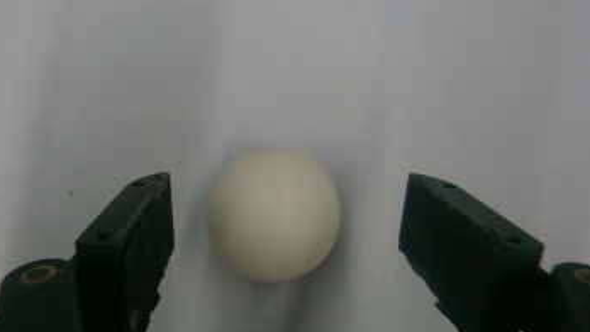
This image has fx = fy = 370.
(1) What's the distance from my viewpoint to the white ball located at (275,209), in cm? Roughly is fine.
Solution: Estimated at 10 centimeters.
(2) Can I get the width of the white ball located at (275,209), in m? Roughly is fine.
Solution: roughly 0.04 meters
